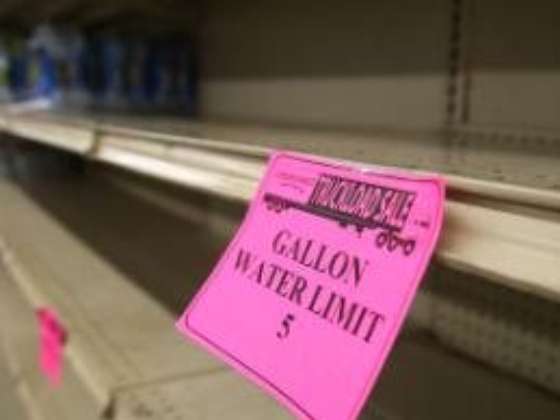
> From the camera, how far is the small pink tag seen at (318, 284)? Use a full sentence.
The estimated depth of the small pink tag seen at (318, 284) from the camera is 39.0cm.
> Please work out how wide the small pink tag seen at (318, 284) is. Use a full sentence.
The width of the small pink tag seen at (318, 284) is 9.9cm.
